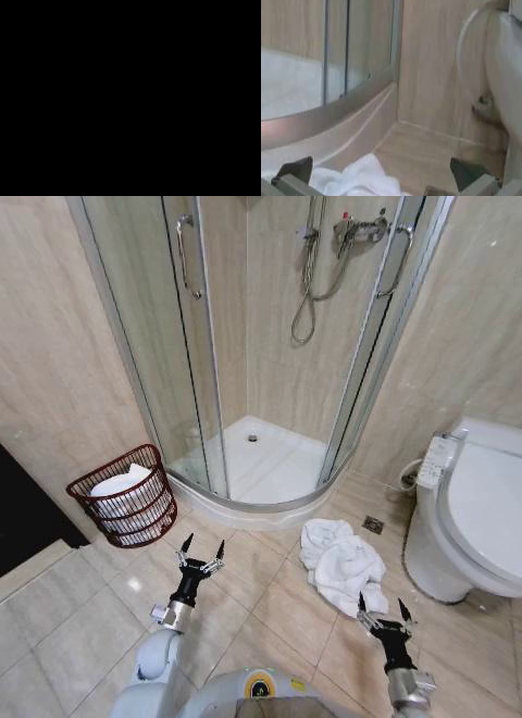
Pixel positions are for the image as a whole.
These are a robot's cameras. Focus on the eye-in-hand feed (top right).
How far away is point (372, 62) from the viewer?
3.349 ft

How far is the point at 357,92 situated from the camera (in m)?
0.93

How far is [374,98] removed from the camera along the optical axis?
3.408 feet

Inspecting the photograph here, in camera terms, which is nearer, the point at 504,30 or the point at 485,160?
the point at 504,30

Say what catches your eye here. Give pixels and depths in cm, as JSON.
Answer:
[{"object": "towel", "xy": [357, 179], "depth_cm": 55.8}]

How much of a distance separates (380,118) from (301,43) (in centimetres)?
52.3

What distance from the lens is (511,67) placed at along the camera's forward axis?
510 mm

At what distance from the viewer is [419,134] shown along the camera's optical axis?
46.43 inches

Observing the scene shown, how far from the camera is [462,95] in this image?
44.95 inches

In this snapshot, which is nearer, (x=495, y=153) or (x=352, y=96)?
(x=352, y=96)

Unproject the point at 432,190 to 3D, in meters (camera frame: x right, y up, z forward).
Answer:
(0.122, -0.207, 0.900)

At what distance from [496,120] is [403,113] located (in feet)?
1.20

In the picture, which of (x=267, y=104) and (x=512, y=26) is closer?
(x=512, y=26)

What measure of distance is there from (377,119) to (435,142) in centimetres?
24.7

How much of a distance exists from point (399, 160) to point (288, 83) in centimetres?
53.2

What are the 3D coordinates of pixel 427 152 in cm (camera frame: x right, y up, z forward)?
(13.2, -14.9, 108.7)

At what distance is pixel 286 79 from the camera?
3.965 feet

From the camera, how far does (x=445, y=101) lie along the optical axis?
3.834 ft
